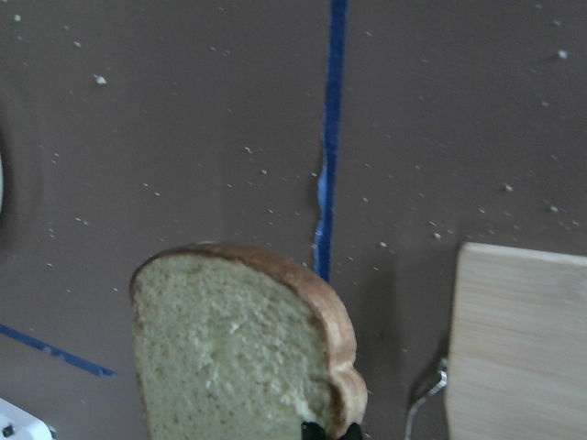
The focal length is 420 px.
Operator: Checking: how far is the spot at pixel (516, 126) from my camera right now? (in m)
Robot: 0.202 m
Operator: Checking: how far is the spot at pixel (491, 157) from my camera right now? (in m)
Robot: 0.209 m
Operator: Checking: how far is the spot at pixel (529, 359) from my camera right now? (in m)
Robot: 0.196 m
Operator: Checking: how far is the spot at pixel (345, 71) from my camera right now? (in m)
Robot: 0.236 m
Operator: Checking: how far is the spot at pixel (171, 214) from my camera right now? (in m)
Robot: 0.306 m
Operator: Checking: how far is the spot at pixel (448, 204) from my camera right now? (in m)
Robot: 0.220 m
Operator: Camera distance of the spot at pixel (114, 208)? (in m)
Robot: 0.332 m
